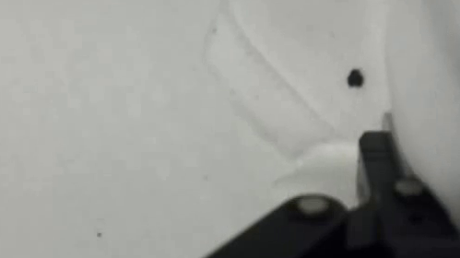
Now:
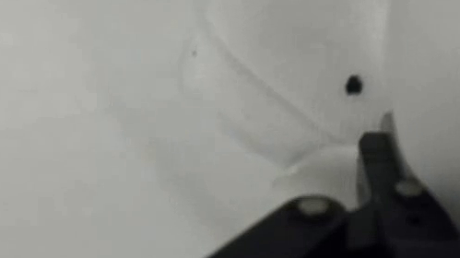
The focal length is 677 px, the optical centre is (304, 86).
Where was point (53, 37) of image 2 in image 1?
out of view
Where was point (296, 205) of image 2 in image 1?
on the gripper
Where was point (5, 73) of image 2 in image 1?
out of view
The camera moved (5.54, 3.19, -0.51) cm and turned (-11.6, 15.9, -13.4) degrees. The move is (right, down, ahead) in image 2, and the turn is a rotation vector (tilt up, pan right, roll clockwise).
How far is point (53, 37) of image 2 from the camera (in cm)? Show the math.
Same point in image 1: out of view, so can't triangulate
Depth ≈ 20.3 cm
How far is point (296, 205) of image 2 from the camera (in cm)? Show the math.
Same point in image 1: it moves with the camera, so can't triangulate
Depth ≈ 12.4 cm
